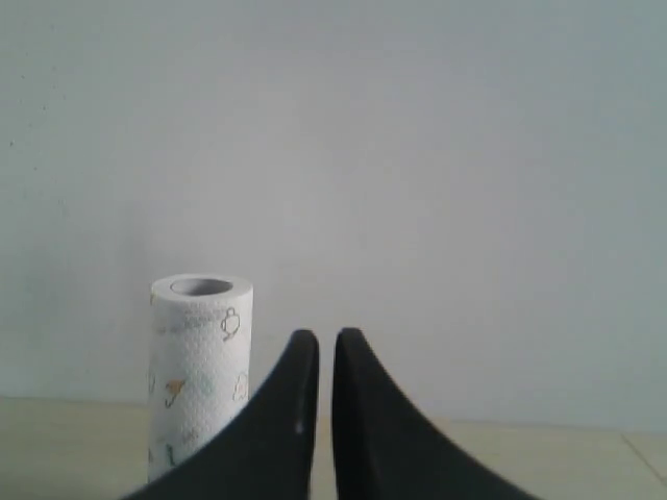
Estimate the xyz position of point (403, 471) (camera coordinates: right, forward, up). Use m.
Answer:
(0.009, 0.065, -0.031)

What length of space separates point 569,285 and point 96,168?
0.600m

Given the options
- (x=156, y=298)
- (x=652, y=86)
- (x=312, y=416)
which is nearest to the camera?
(x=312, y=416)

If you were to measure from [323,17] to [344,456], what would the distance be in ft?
1.877

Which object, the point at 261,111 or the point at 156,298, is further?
the point at 261,111

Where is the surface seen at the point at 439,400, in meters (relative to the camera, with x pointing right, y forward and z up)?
(0.140, 0.674, -0.225)

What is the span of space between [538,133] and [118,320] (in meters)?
0.572

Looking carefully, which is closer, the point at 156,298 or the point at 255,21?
the point at 156,298

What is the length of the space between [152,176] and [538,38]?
47.9 centimetres

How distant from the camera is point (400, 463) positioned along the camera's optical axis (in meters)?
0.067

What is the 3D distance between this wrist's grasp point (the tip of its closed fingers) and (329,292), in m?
0.534

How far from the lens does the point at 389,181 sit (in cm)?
62.0

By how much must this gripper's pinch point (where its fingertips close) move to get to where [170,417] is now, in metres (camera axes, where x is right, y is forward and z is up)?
(-0.126, 0.286, -0.117)

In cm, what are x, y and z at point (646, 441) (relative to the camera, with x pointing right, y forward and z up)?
(39.4, 64.9, -26.7)

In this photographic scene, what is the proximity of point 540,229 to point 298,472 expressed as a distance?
0.613 meters

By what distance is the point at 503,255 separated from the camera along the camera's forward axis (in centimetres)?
63.0

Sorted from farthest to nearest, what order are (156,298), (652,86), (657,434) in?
1. (657,434)
2. (652,86)
3. (156,298)

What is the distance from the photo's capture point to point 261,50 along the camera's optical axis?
0.600 m

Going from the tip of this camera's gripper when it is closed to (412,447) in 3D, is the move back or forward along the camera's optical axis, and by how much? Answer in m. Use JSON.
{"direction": "back", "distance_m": 0.048}

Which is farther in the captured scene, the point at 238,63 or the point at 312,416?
the point at 238,63

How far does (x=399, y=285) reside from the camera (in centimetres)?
64.4

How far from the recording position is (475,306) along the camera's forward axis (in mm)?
644

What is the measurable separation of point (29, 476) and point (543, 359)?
606 mm

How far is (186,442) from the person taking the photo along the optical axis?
0.408m

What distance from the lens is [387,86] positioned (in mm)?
599

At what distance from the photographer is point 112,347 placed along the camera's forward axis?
0.685 meters

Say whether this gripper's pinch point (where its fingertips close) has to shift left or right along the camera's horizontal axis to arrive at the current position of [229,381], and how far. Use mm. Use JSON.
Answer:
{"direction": "left", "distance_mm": 81}
